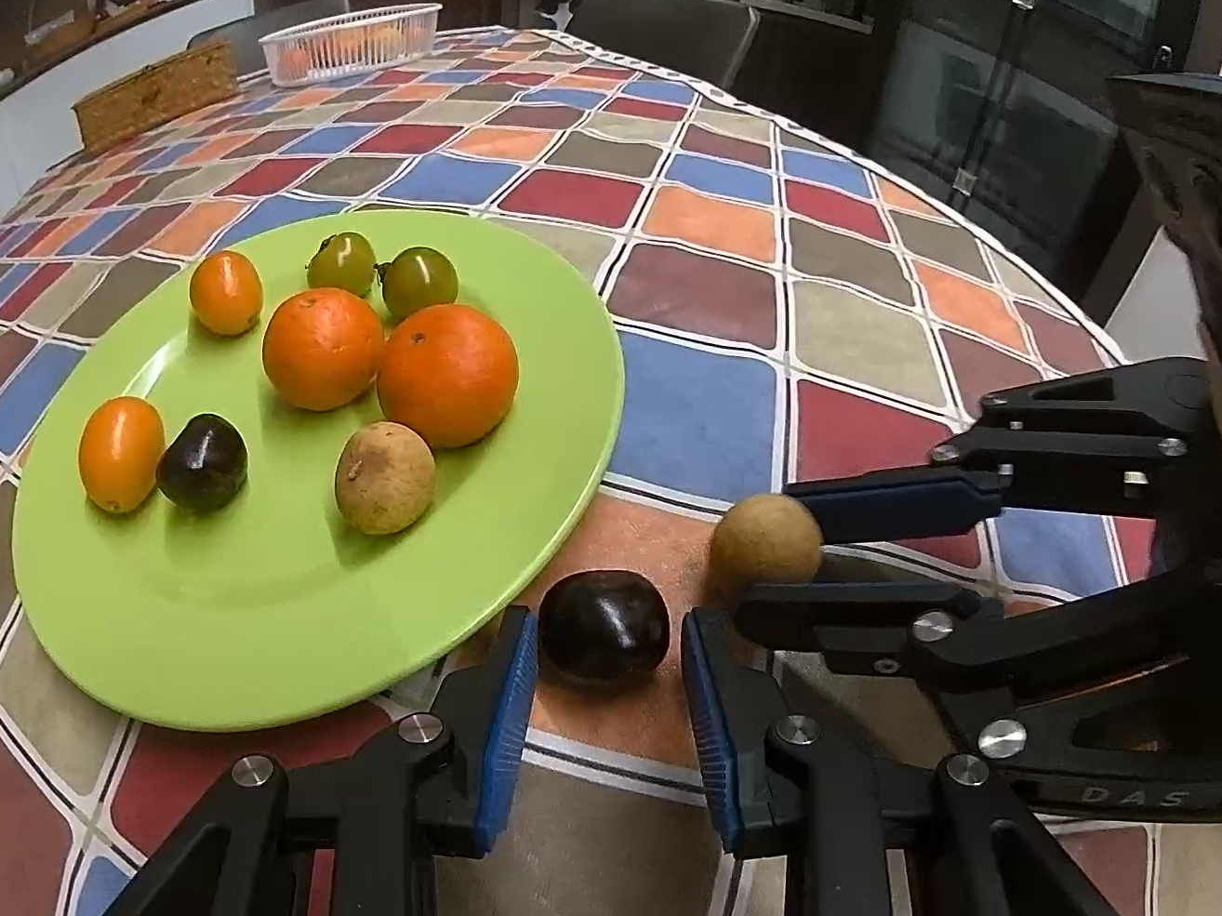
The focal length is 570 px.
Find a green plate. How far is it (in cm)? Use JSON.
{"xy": [264, 618], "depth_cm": 11.3}
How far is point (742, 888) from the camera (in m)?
0.098
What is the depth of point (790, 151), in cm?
39.1
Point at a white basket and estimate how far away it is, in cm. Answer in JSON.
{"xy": [352, 42], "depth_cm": 52.3}
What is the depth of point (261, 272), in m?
0.202
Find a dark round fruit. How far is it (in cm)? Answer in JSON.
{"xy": [604, 630], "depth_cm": 11.4}
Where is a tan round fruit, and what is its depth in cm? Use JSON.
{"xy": [764, 546], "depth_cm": 12.6}
